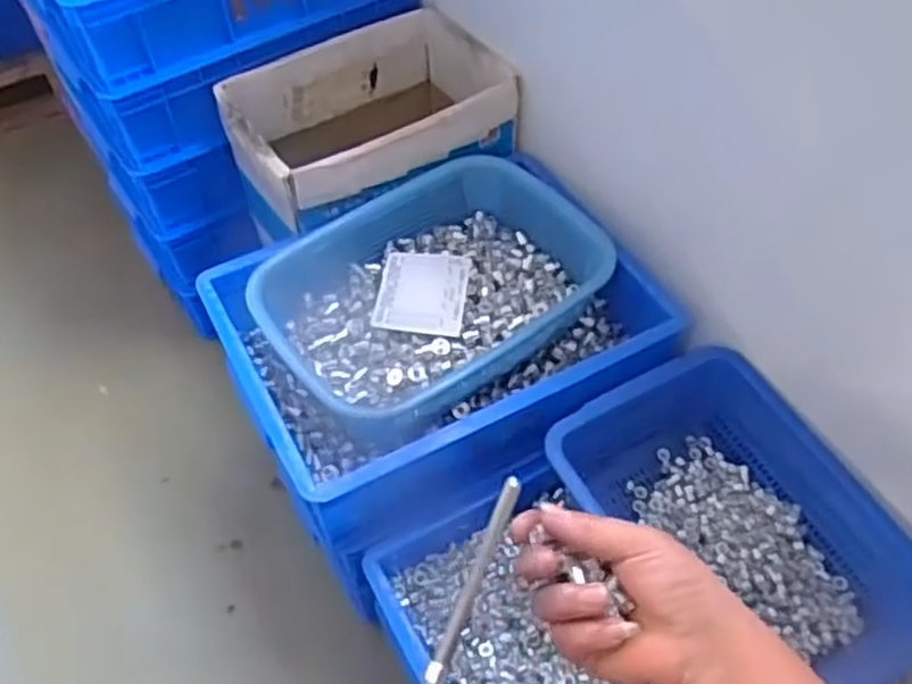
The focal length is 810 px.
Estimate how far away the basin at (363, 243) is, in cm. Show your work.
Edge pixels: (294, 379), (559, 194)
Actual span ~ 34.3 cm
Span in pixels = sqrt((559 - 294)**2 + (379 - 194)**2) = 323 px
Distance from the camera = focal length * actual span / span in pixels = 810 * 34.3 / 323 = 86.0 cm
